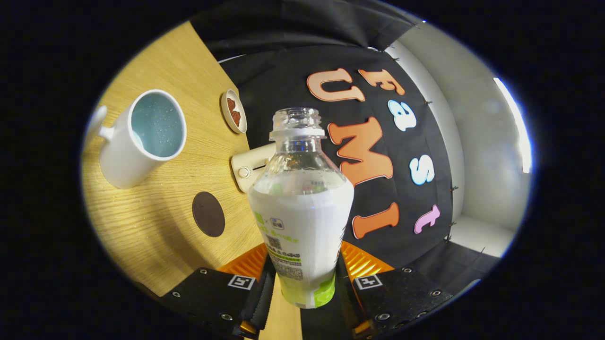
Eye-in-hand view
Prompt: How far away from the viewer does the point at <365, 113> sit?
Response: 70.1 cm.

Prompt: The bottle at pixel <303, 212> is how far from the camera?
Response: 6.9 cm.

Prompt: I'd like to know which is nearer the camera: the point at <427, 153> or the point at <218, 242>.
Response: The point at <218, 242>.

Prompt: Compared with the point at <381, 229>, is the point at <256, 207> closer to the camera? True or false?
Response: True.

Prompt: Could you estimate how far the point at <271, 268> is from the camera?
Response: 9.6 cm.

Prompt: Between the point at <427, 153> and the bottle at pixel <303, 212>, what's the distance?
Response: 107.8 cm.

